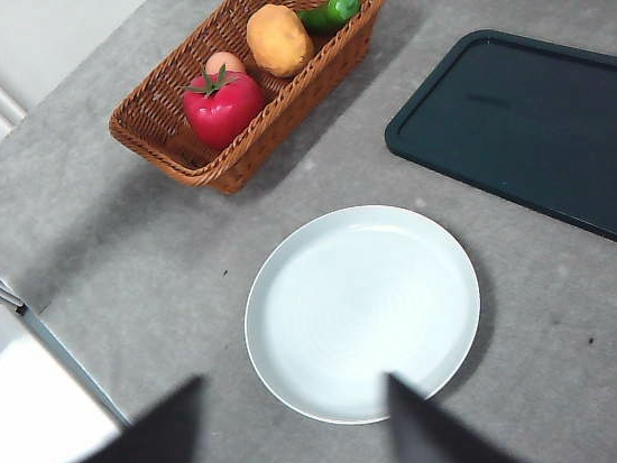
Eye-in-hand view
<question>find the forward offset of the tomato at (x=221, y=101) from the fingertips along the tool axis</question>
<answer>43.2 centimetres</answer>
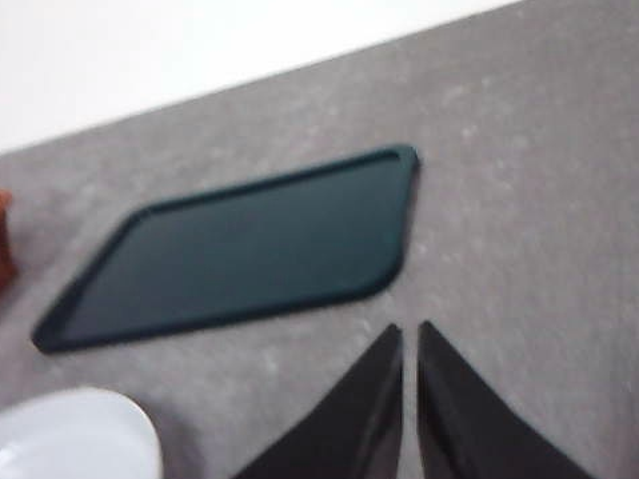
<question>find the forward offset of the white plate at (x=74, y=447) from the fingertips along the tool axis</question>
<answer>13.9 centimetres</answer>
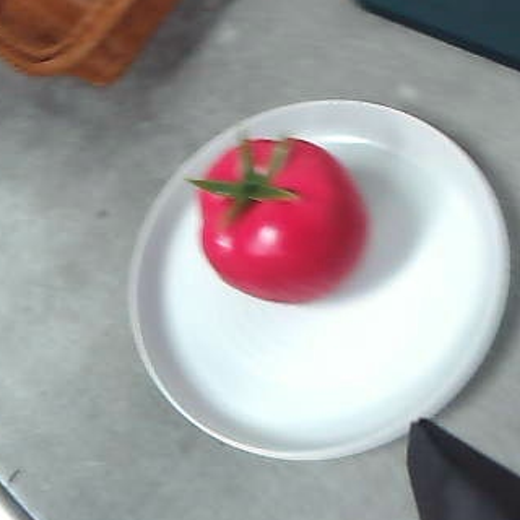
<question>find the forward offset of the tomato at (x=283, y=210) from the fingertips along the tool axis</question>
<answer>19.9 centimetres</answer>
